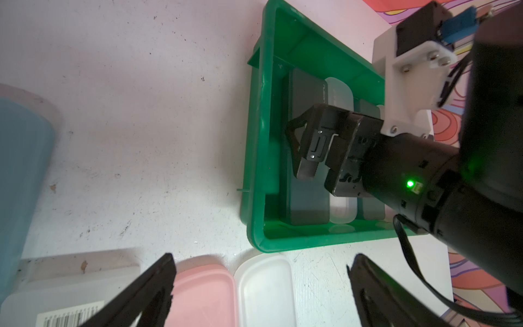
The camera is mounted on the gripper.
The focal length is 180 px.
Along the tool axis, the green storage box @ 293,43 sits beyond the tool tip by 22 centimetres.
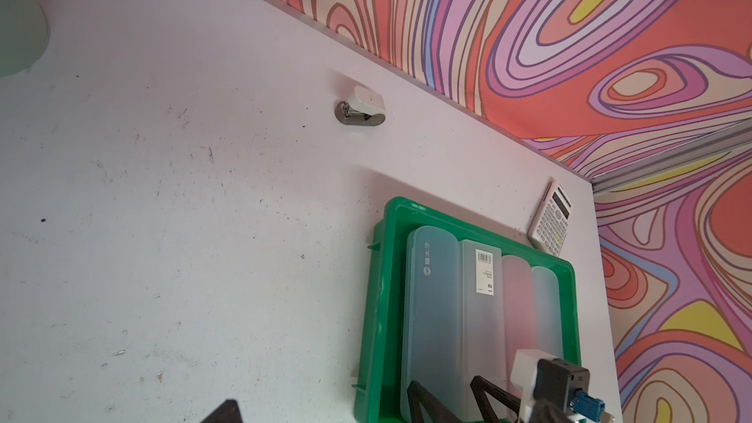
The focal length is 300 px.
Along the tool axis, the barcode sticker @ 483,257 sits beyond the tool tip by 31 centimetres.
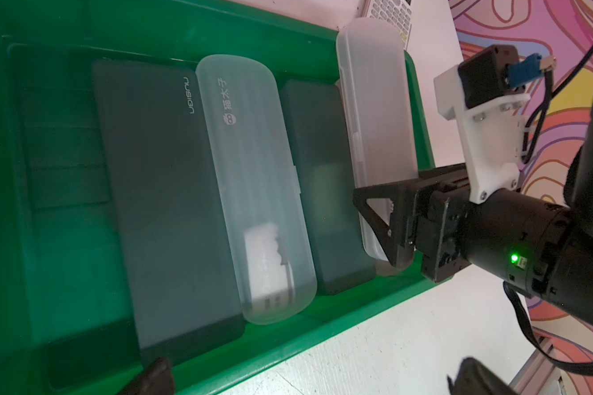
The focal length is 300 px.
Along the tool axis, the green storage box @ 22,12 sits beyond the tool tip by 15 centimetres.
